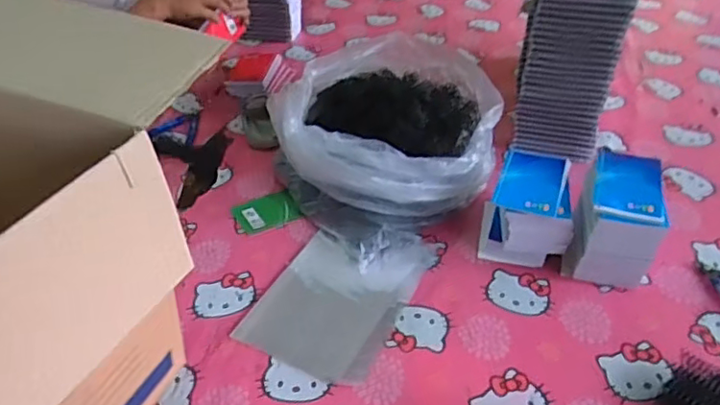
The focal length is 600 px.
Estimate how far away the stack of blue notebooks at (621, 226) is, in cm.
79.3
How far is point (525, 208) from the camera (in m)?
0.774
